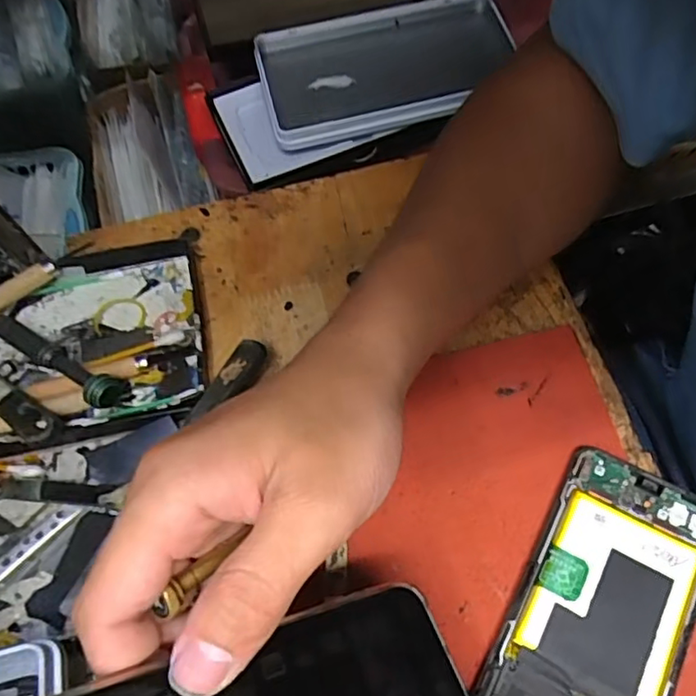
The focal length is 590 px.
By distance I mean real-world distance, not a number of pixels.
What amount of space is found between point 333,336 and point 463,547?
0.125m

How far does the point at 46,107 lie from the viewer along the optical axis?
1.851 feet

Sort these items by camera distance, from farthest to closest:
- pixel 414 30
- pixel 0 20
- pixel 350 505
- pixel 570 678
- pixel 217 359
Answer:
1. pixel 0 20
2. pixel 414 30
3. pixel 217 359
4. pixel 570 678
5. pixel 350 505

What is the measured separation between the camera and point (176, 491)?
0.179 meters

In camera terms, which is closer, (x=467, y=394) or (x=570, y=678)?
(x=570, y=678)

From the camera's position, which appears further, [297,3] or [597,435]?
[297,3]

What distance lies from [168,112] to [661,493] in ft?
1.611

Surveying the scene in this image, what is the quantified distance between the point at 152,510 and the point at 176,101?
45.3 cm

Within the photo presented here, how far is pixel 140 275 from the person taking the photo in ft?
1.183

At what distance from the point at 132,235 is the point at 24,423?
13.3 cm

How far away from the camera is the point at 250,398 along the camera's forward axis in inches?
7.96

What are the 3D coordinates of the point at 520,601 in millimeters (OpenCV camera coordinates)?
(78, 114, 254)

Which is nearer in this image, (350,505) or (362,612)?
(350,505)

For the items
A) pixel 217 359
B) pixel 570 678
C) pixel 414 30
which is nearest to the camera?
pixel 570 678

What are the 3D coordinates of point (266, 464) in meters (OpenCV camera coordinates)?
(-0.024, 0.036, 0.184)

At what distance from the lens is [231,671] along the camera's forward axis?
17.2cm

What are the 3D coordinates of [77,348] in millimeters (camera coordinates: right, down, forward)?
(-147, 1, 340)

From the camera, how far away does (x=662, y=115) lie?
280 millimetres

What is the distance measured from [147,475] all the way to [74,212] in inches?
15.68

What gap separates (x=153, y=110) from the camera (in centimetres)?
53.7

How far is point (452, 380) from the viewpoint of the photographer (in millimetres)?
312

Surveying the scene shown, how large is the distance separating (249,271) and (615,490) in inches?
9.29

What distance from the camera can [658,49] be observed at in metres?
0.262
